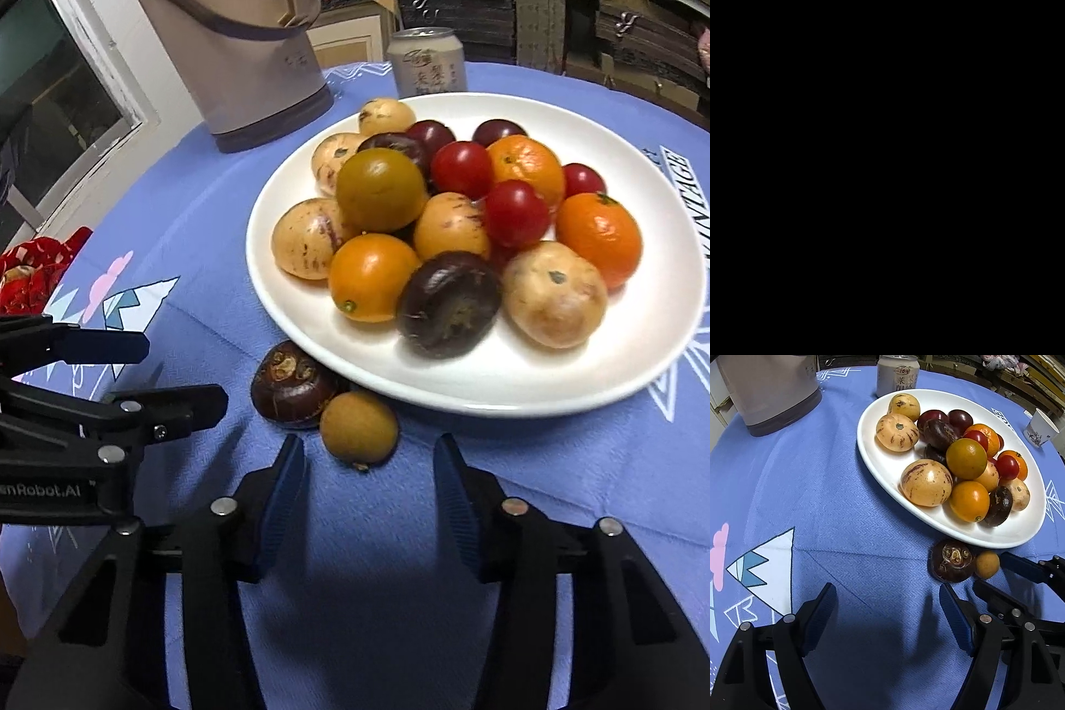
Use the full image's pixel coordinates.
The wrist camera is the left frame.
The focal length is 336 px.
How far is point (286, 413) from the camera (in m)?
0.128
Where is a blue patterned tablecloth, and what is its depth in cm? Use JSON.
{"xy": [564, 492], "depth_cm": 10.7}
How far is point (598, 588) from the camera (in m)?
0.047
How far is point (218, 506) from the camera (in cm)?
7.4
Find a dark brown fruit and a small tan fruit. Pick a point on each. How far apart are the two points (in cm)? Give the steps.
Dark brown fruit: at (294, 391), depth ~ 12.8 cm
Small tan fruit: at (360, 429), depth ~ 11.5 cm
Difference in the image plane ~ 2.8 cm
Depth difference = 12.8 - 11.5 = 1.3 cm
Distance = sqrt(difference in the image plane**2 + depth difference**2) = sqrt(2.8**2 + 1.3**2) = 3.1 cm
